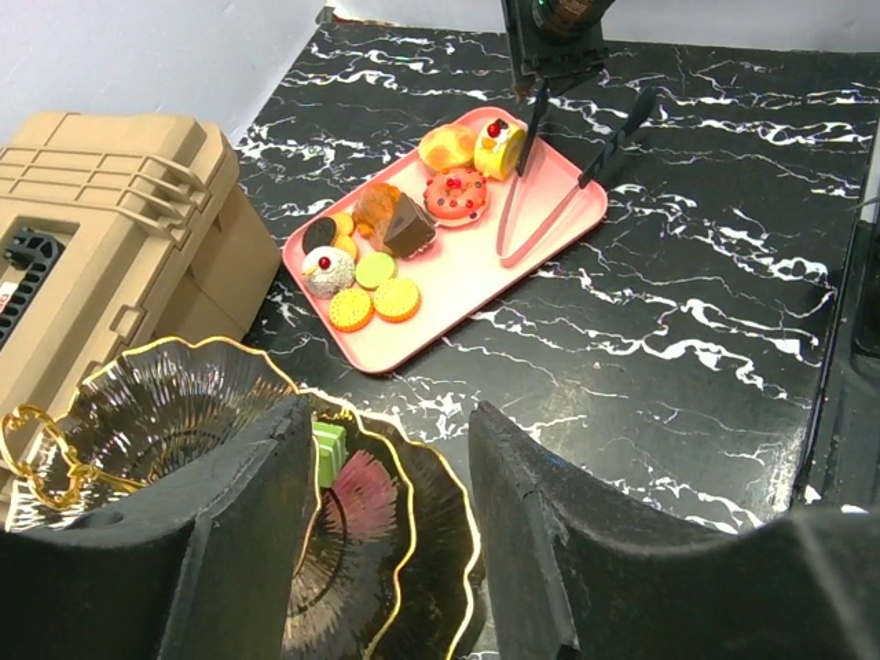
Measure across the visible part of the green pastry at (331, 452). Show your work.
Physical size ≈ 3.9 cm
Edges: (329, 423), (334, 483)
Size in the image = sqrt((334 - 329)^2 + (483 - 423)^2) = 60 px
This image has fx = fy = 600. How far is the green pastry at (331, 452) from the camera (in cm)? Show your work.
Depth = focal length * physical size / size in the image = 600 * 3.9 / 60 = 39.0 cm
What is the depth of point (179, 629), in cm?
6.1
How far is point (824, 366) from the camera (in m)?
0.474
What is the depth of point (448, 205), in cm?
61.8
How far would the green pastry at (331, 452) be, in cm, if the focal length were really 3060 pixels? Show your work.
Depth = focal length * physical size / size in the image = 3060 * 3.9 / 60 = 198.9 cm
